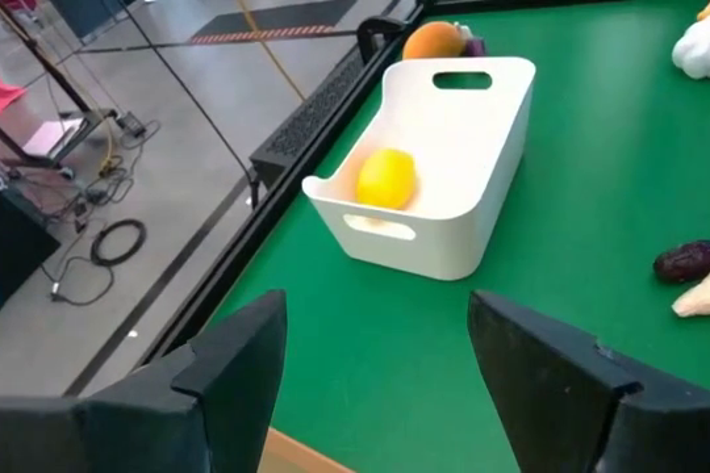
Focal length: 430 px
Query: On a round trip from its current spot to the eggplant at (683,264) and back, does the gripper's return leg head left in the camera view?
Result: yes
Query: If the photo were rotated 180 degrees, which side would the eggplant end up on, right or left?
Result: left
